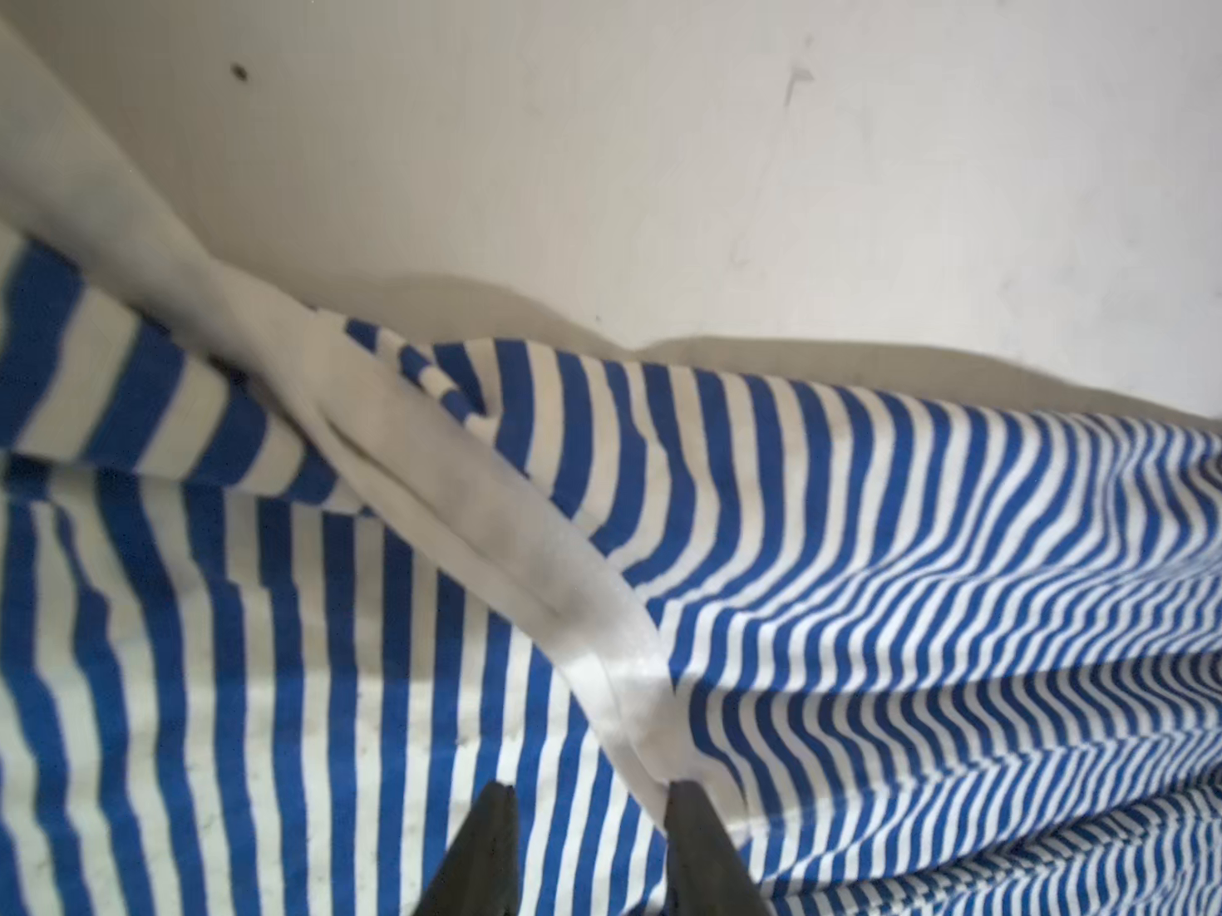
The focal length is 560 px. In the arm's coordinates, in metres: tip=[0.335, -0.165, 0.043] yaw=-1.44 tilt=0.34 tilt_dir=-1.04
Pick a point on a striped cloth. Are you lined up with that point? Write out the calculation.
Striped cloth: pixel (1031, 646)
Spot straight below the gripper: (550, 713)
Offset right in the picture ~ 0.141 m
Offset up in the picture ~ -0.010 m (as if seen from straight overhead; perspective puts the point's pixel above the landing spot)
Picture right, in the arm's axes = (cos(yaw), sin(yaw)) = (cos(-1.44), sin(-1.44)) = (0.130, -0.991)
Picture up, in the arm's axes = (-sin(yaw), cos(yaw)) = (0.991, 0.130)
Move = offset right * picture right + offset up * picture up = 0.141 * (0.130, -0.991) + (-0.010) * (0.991, 0.130) = (0.008, -0.141) m
Goal = tip + move = (0.335, -0.165) + (0.008, -0.141) = (0.343, -0.306) m
Length of the move = sqrt(0.008**2 + (-0.141)**2) = 0.141 m
Lined up (within 0.02 m)? 0.141 >= 0.02, so no
